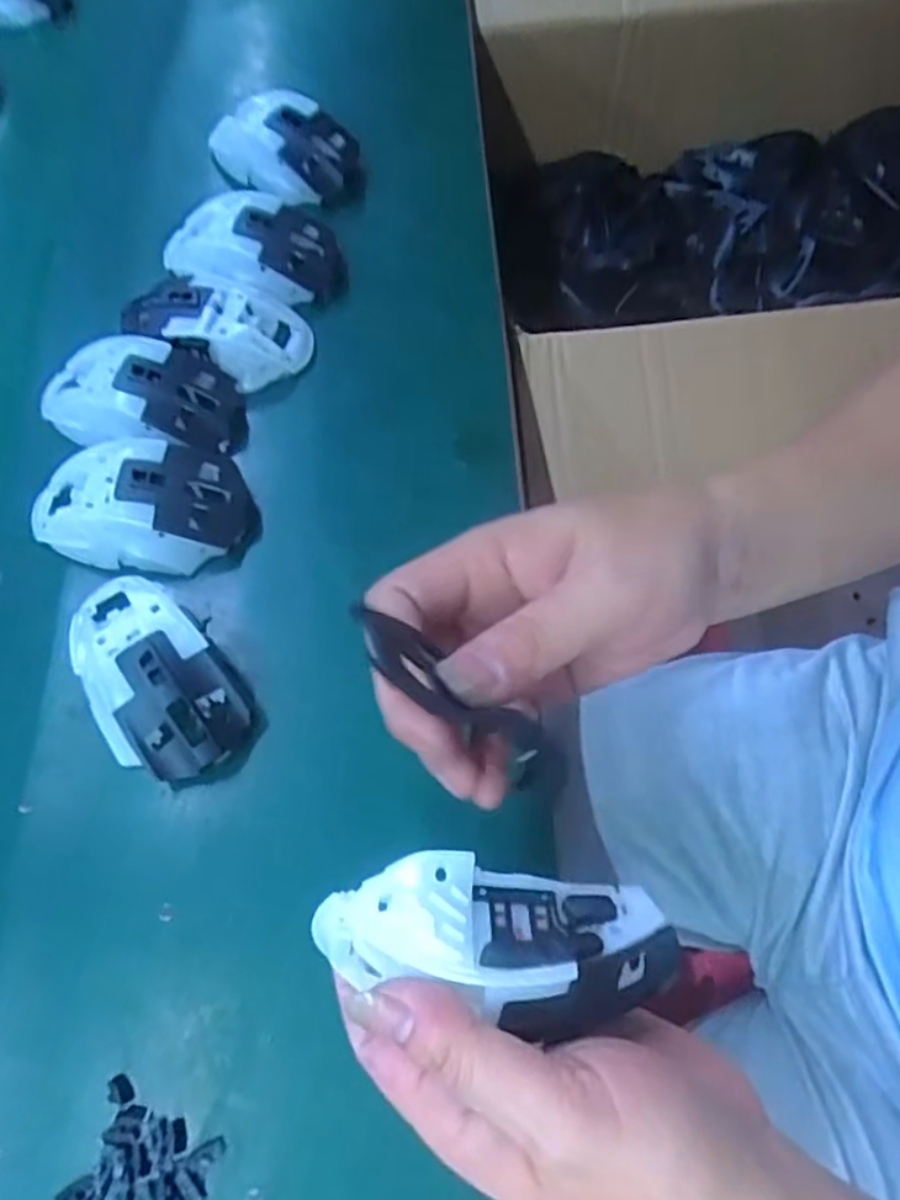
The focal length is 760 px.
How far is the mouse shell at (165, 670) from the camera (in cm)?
37.0
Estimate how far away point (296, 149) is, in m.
0.535
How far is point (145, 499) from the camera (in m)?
0.392
